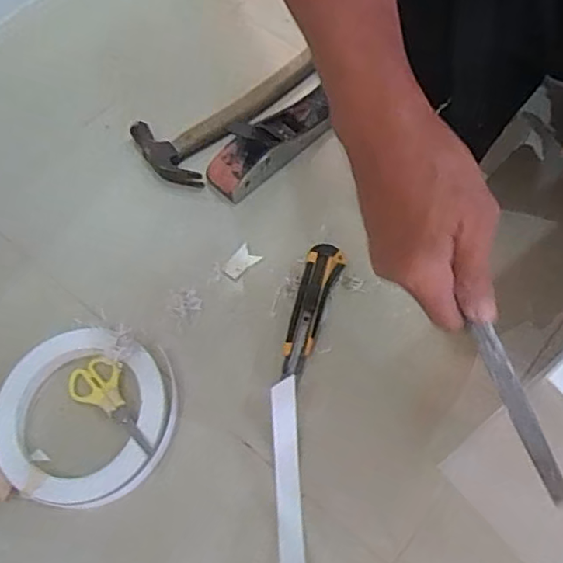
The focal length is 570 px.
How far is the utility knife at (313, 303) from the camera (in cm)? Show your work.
Edges: (333, 245), (281, 377)
True span parallel to the image plane ≈ 15.1 cm
Span in the image = sqrt((333 - 281)^2 + (377 - 245)^2) = 142 px
Depth = focal length * true span / span in the image = 570 * 15.1 / 142 = 60.6 cm
